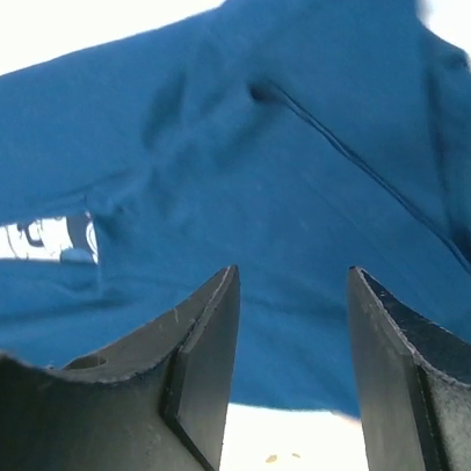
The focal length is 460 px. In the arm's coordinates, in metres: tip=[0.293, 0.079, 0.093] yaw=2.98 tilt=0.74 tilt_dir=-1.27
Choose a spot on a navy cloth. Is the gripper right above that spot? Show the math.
Navy cloth: at (292, 135)
Where the gripper would land: (355, 226)
Gap right in the image ≈ -0.030 m
Gap up in the image ≈ 0.043 m
Image right, in the arm's axes = (cos(yaw), sin(yaw)) = (cos(2.98), sin(2.98)) = (-0.987, 0.161)
Image up, in the arm's axes = (-sin(yaw), cos(yaw)) = (-0.161, -0.987)
Move = gap right × image right + gap up × image up = -0.030 × (-0.987, 0.161) + 0.043 × (-0.161, -0.987) = (0.023, -0.047) m
New position = tip + move = (0.293, 0.079) + (0.023, -0.047) = (0.316, 0.032) m
Distance to move = √(0.023² + (-0.047)²) = 0.052 m
Lined up (within 0.02 m)? 0.052 ≥ 0.02, so no
